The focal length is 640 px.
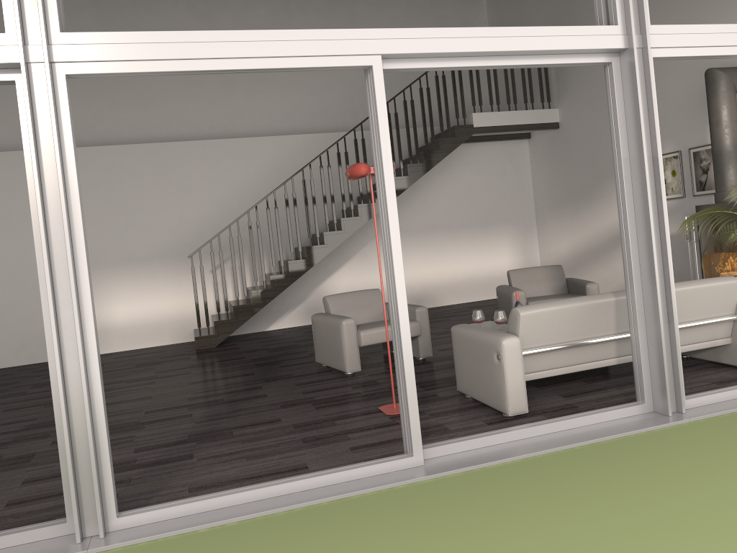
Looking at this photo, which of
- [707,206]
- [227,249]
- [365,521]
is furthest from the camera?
[227,249]

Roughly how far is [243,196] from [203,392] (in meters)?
4.48

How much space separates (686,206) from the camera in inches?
308

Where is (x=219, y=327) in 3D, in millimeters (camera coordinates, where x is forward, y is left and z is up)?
(8738, 2036, -1033)

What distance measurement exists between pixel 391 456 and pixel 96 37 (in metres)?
2.57

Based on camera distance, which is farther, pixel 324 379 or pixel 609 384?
pixel 324 379

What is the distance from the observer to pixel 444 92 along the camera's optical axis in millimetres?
9676

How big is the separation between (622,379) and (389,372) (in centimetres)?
206

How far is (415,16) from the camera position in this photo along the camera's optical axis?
1168 centimetres

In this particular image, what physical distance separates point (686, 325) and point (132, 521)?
3774mm

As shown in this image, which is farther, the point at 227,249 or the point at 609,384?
the point at 227,249

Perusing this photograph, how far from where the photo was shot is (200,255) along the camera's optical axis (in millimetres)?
8687

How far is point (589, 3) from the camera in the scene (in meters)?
9.17

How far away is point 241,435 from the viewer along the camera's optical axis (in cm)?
439

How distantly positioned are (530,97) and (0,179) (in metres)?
7.93

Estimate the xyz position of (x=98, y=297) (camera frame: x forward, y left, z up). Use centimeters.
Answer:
(923, 390, -65)

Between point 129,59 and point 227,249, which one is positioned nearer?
point 129,59

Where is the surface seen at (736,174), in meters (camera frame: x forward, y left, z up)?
(6.40, -3.70, 0.77)

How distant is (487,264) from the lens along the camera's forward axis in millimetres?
10926

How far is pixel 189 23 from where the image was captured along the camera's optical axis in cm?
1058

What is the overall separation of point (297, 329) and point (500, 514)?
707cm

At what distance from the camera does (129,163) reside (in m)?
9.37

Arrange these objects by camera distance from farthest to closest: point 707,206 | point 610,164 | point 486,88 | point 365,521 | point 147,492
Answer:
1. point 486,88
2. point 610,164
3. point 707,206
4. point 147,492
5. point 365,521
